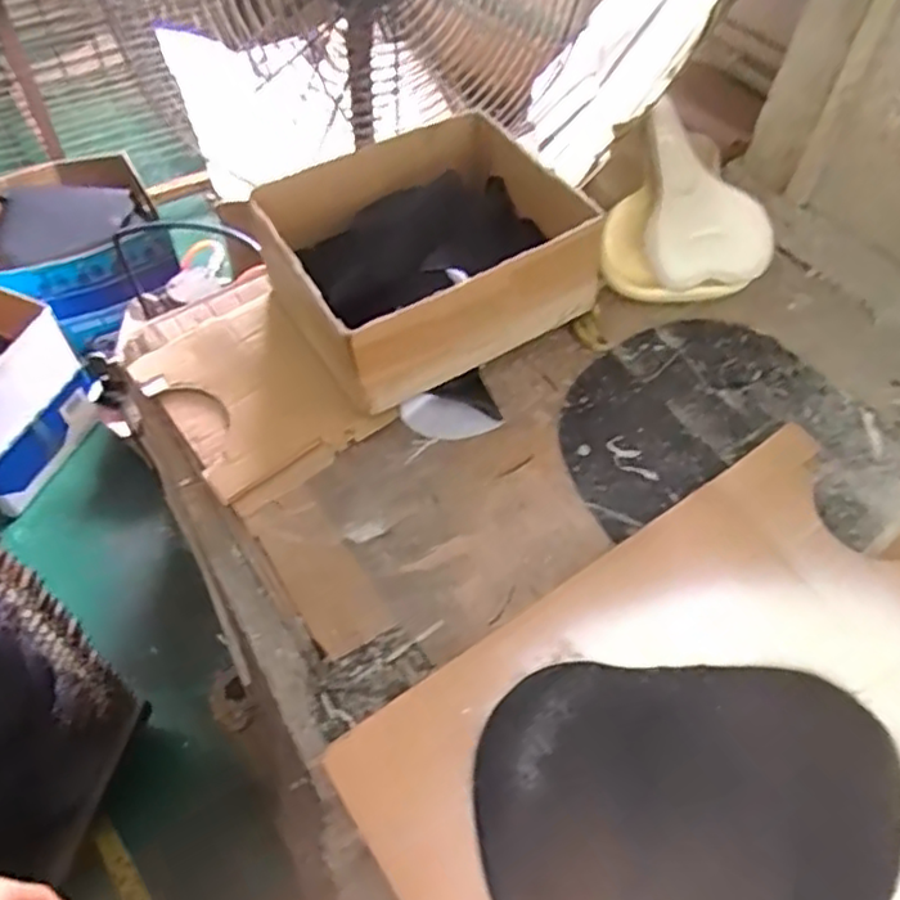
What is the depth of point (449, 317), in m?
0.839
